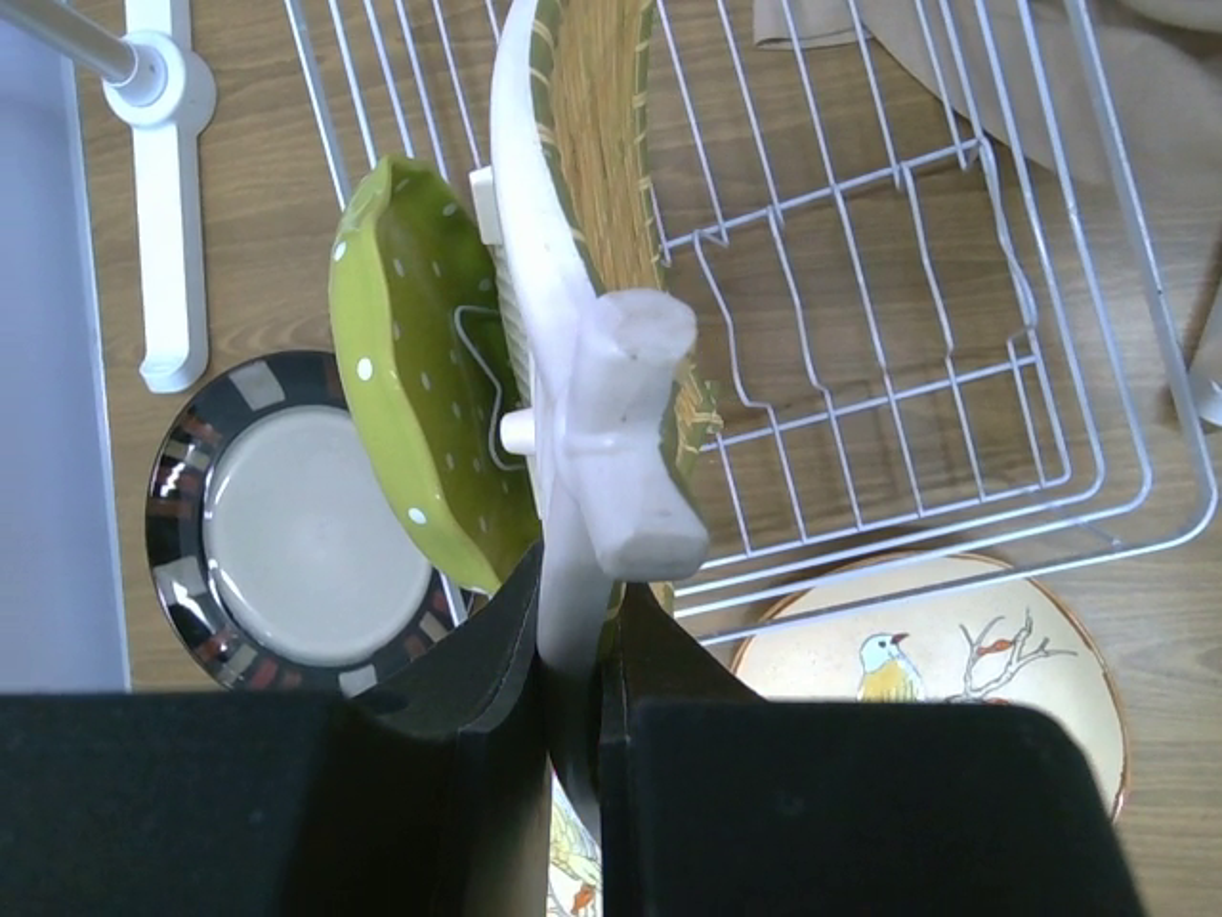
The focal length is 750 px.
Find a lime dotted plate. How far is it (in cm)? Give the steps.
Pixel: (409, 256)
Edges: (386, 159), (467, 587)
Size in the image = √((467 − 386)² + (587 − 159)²) = 436 px
Actual size ≈ 16.1 cm
Distance = focal length × actual size / size in the image = 750 × 16.1 / 436 = 27.7 cm
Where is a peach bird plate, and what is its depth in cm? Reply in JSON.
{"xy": [990, 644], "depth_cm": 39.1}
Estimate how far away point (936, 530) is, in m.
0.386
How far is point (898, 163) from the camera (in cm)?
39.2
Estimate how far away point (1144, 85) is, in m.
0.270
